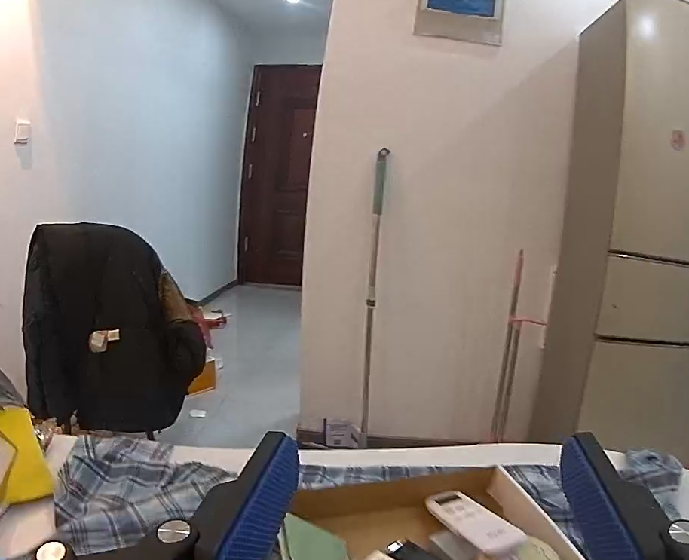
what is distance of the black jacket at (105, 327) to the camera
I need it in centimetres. That's 132.0 centimetres.
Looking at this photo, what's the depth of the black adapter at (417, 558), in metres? It's roughly 0.328 metres from the lens.
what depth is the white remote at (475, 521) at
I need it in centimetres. 35.2 centimetres.
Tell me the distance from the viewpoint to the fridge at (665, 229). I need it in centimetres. 106.0 centimetres or so.
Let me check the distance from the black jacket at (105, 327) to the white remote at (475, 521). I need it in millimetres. Close to 1302 millimetres.
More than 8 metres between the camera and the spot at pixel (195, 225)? No.
